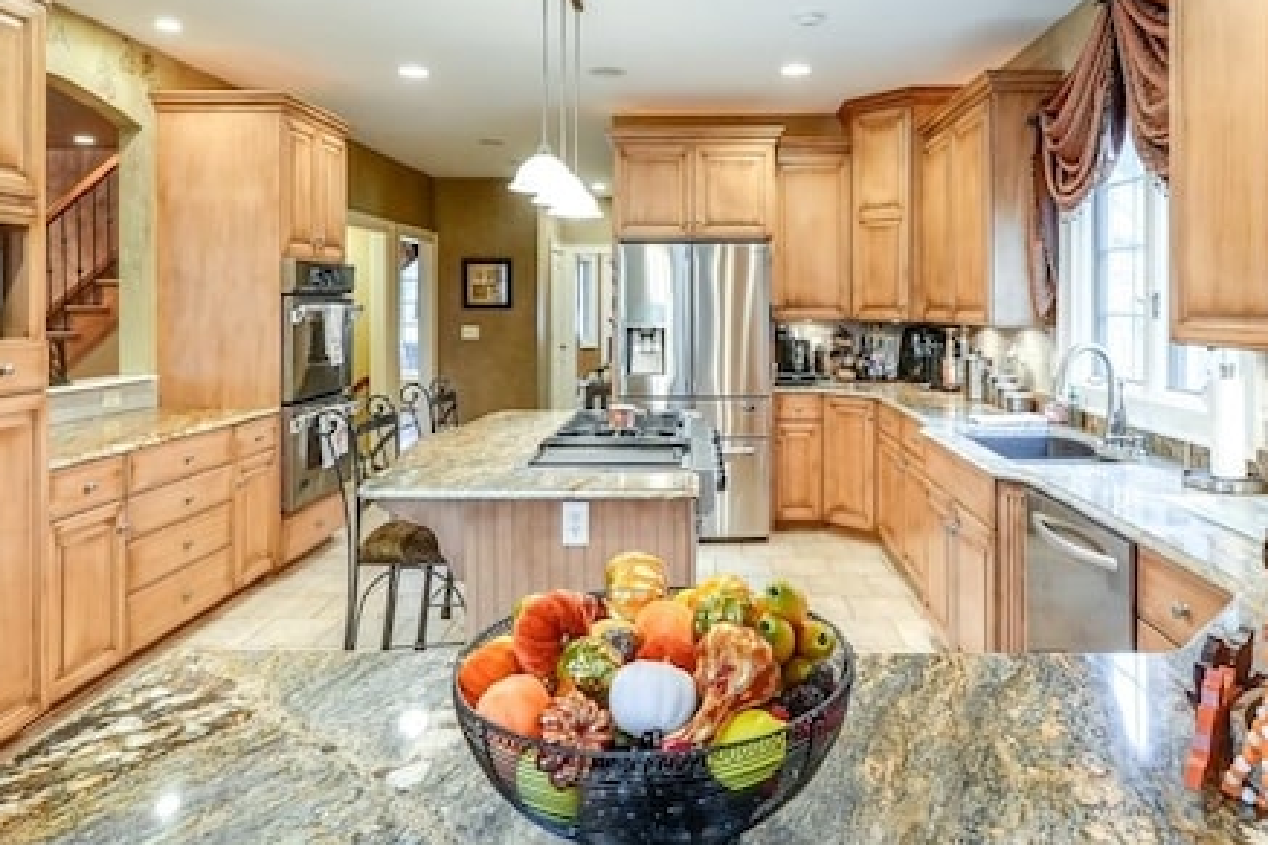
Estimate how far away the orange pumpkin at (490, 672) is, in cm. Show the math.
Opposite edges: (458, 689), (514, 645)
True size ≈ 6.8 cm
Apparent size = sqrt((514 - 458)^2 + (689 - 645)^2) = 71 px
Focal length ≈ 840 px
Distance = focal length * true size / apparent size = 840 * 6.8 / 71 = 80.5 cm
